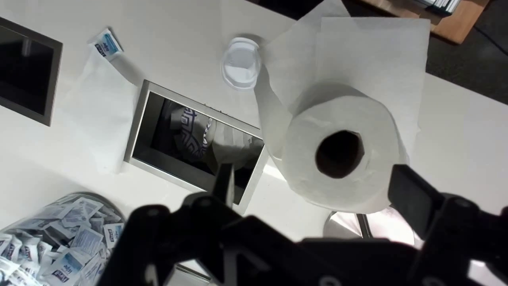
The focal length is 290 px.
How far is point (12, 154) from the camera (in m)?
0.690
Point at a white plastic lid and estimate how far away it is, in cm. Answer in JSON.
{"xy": [240, 62], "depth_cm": 52.2}
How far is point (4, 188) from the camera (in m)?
0.724
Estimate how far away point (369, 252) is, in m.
0.091
